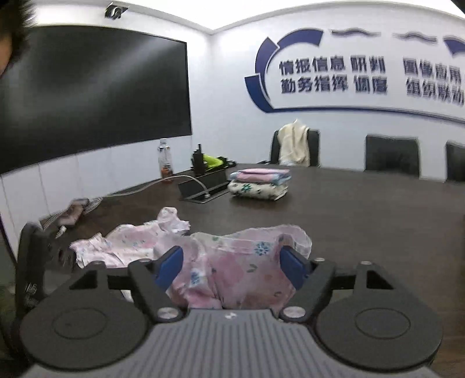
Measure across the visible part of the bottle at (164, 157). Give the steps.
Physical size ≈ 18.6 cm
Opposite edges: (163, 138), (166, 177)
Size in the image = sqrt((166 - 163)^2 + (177 - 138)^2) = 39 px
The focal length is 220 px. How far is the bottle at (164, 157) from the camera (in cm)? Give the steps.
Distance from the camera = focal length * physical size / size in the image = 220 * 18.6 / 39 = 104.9 cm
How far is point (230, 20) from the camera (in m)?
2.503
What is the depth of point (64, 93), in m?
1.388
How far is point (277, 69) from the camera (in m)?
2.507
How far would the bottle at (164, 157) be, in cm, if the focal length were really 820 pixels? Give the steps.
Distance from the camera = focal length * physical size / size in the image = 820 * 18.6 / 39 = 391.1 cm
